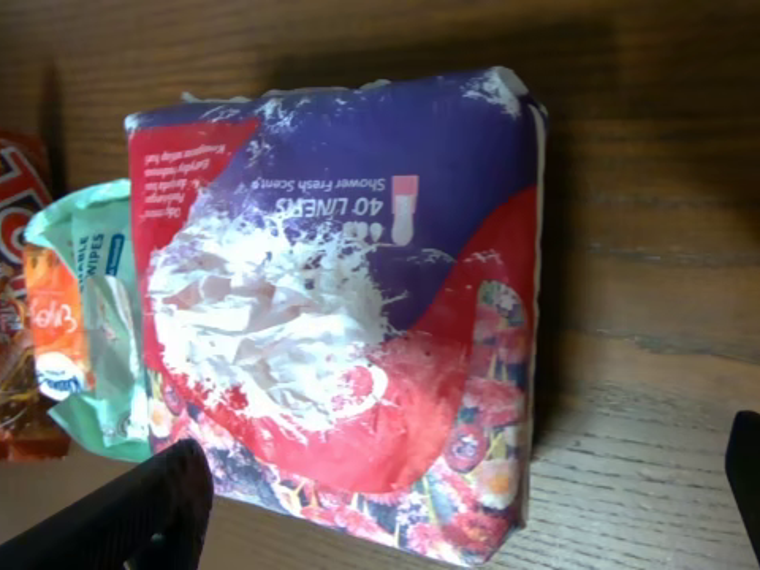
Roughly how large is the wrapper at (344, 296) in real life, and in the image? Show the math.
Real size ≈ 11.5 cm
Edges: (334, 89), (356, 535)
Apparent size = √((356 - 334)² + (535 - 89)²) = 447 px
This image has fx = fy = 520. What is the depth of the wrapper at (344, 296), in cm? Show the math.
Distance = focal length × real size / apparent size = 520 × 11.5 / 447 = 13.4 cm
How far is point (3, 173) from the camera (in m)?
0.240
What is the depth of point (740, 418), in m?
0.092
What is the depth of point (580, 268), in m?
0.159
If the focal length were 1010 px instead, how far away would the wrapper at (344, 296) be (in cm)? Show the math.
Distance = focal length × real size / apparent size = 1010 × 11.5 / 447 = 26.0 cm
